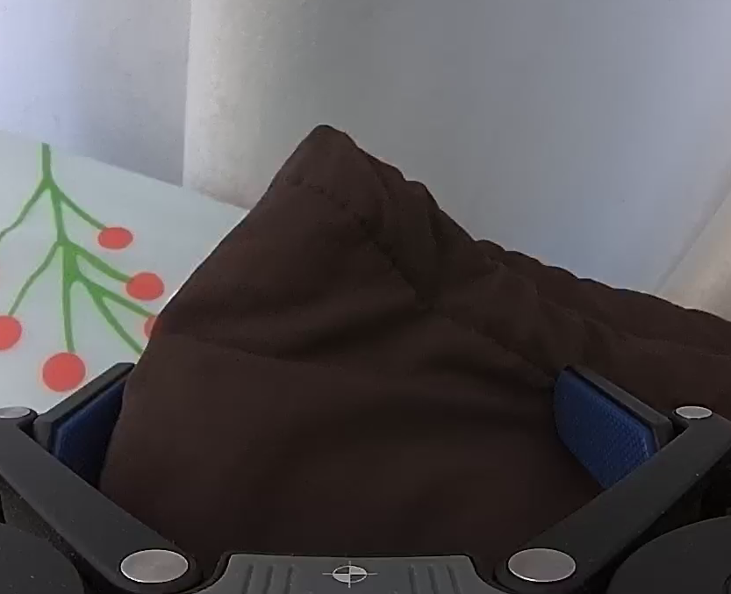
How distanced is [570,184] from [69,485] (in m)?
0.209

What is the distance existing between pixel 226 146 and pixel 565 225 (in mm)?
136

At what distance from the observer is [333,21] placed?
0.202m

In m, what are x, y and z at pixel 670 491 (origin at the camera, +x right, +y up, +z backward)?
(0.039, -0.026, -0.075)

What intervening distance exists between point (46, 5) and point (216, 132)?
9.0 cm

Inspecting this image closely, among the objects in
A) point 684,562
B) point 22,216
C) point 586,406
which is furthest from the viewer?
point 22,216

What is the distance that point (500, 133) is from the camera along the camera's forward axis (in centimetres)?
22.6

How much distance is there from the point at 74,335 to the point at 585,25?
0.185 metres

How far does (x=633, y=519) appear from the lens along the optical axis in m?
0.071

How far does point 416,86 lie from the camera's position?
216mm

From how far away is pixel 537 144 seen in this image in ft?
0.742

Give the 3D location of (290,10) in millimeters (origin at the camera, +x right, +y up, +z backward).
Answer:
(-25, 95, -200)

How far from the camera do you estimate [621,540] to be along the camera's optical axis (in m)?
0.067

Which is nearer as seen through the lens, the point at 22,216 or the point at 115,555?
the point at 115,555

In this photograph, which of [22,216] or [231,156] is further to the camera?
[231,156]

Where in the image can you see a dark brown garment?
(335, 279)

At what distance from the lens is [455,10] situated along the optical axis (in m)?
0.196

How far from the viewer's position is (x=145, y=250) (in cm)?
19.3
